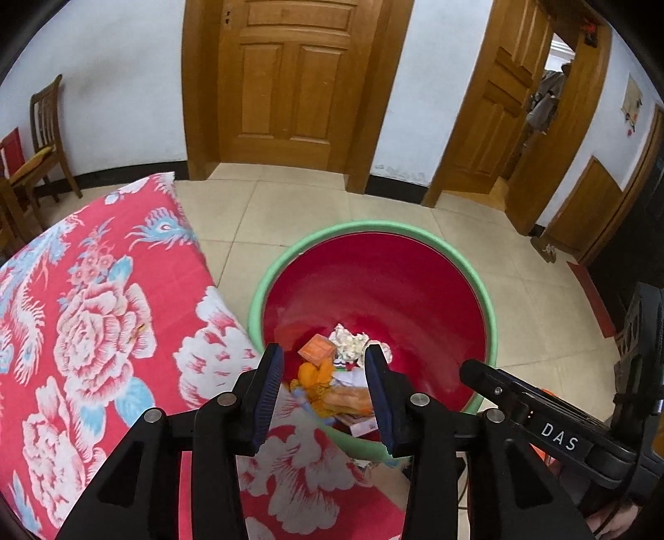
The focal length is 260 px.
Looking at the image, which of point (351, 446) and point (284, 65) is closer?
point (351, 446)

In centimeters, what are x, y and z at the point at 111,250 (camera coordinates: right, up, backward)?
(-22.1, 3.4, -19.2)

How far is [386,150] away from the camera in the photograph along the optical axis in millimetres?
1128

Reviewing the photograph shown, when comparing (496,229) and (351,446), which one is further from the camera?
(496,229)

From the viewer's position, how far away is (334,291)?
0.36 metres

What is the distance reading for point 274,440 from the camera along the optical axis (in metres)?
0.13

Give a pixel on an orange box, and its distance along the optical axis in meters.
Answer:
(318, 348), 0.402 meters

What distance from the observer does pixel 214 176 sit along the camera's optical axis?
4.158 feet

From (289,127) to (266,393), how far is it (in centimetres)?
146.0

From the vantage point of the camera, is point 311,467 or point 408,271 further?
point 408,271

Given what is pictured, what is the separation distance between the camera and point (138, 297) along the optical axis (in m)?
0.17

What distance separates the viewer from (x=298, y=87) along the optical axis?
103.3 cm

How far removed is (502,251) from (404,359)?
51.97 inches

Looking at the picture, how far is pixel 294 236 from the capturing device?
1047 mm

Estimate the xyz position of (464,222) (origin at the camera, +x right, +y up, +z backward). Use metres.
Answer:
(0.840, 0.379, -1.372)

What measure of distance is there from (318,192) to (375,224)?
1.08m

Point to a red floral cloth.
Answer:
(83, 332)

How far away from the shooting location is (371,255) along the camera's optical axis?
31.6cm

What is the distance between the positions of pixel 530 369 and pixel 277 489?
1170mm
